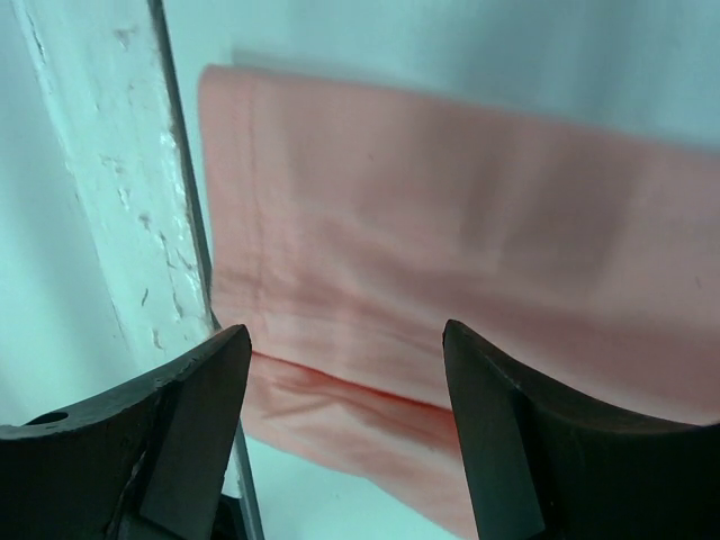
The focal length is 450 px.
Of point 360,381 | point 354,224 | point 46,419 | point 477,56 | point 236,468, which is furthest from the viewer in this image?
point 236,468

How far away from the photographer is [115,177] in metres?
0.242

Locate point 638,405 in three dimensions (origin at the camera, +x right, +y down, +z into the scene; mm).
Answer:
(109, 52, 174)

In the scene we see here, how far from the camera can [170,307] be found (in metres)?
0.281

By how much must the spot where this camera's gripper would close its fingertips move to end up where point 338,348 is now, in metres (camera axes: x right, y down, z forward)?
(-0.007, 0.018, 0.074)

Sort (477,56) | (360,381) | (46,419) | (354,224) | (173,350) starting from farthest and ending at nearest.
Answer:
(173,350)
(360,381)
(354,224)
(477,56)
(46,419)

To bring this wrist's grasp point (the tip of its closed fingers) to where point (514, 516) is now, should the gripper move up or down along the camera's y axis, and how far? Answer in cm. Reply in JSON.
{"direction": "down", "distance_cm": 2.7}

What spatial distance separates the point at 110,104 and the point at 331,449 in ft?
0.694

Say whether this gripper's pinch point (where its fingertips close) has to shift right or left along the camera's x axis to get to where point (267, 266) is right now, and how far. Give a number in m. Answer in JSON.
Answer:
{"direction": "left", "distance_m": 0.041}

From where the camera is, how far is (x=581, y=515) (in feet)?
0.203

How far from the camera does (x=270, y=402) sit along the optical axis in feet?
0.794

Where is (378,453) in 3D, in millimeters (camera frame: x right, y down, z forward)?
(9, 96, 235)

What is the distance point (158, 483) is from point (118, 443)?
1.8 cm

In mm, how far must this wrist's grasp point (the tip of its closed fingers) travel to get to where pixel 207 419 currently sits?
55

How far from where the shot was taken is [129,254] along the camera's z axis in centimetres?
27.1

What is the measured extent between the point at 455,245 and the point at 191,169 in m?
0.136

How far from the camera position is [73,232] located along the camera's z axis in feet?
0.981

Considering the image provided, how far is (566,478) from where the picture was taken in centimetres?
6.2

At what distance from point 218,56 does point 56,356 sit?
376 mm

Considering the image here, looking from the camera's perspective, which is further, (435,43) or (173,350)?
(173,350)

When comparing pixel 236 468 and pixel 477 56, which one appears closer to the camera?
pixel 477 56

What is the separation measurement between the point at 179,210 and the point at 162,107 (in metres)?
0.053

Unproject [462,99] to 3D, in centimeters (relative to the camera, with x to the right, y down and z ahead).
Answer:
(3.4, -5.8, 14.9)

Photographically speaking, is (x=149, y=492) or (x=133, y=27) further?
(x=133, y=27)

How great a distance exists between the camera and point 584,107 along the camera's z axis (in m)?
0.135

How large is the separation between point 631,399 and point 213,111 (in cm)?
20.6

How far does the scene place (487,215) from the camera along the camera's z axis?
0.161 meters
